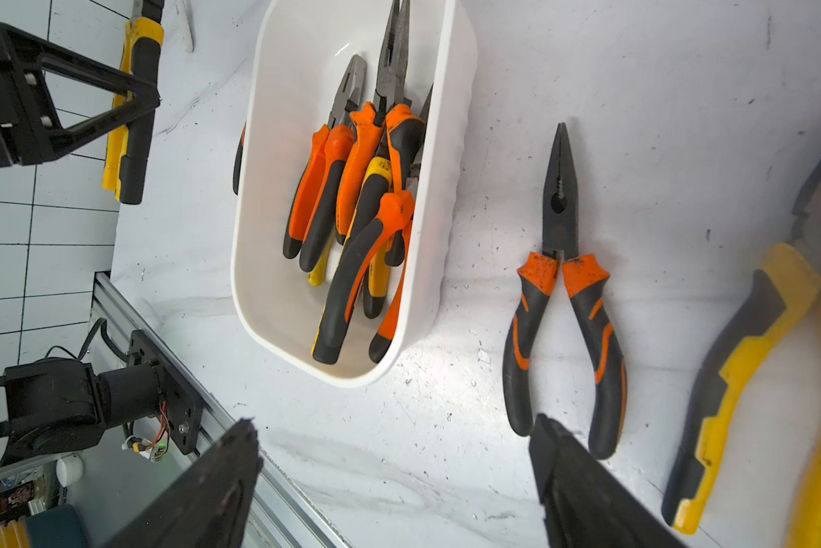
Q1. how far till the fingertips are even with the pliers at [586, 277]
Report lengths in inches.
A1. 3.3 in

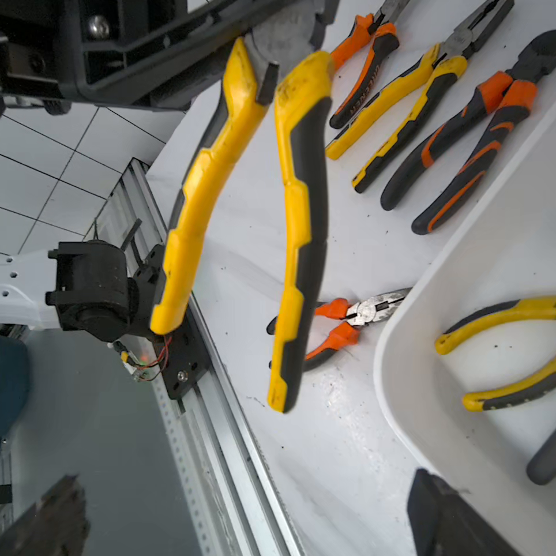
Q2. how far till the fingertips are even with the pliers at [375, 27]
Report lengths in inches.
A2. 15.3 in

